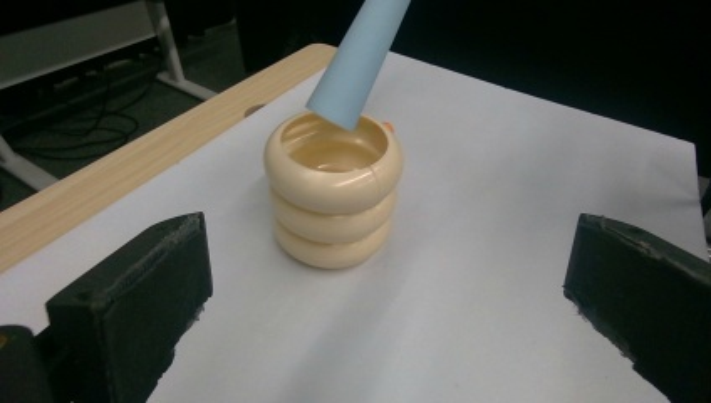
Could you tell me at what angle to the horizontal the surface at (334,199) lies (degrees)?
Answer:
79
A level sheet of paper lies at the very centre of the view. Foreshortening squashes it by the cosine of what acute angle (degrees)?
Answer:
44
